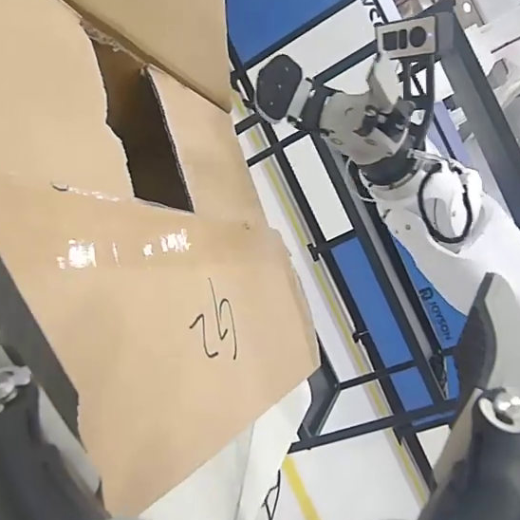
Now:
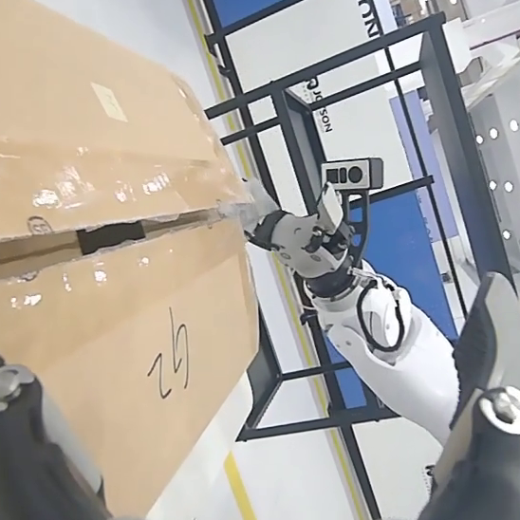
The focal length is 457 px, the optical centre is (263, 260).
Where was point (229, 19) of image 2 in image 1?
[248, 55]
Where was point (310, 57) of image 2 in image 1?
hidden
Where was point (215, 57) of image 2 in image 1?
[239, 93]
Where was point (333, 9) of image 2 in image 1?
[347, 30]
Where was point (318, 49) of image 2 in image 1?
hidden
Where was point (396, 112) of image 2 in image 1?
hidden
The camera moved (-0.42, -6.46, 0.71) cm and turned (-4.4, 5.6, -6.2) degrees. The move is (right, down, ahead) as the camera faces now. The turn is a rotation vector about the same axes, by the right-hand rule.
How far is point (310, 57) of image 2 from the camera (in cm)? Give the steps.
In image 1: hidden, so can't triangulate
Depth by eye: about 292.4 cm
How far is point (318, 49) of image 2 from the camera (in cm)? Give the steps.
In image 1: hidden, so can't triangulate
Depth by eye: about 290.4 cm
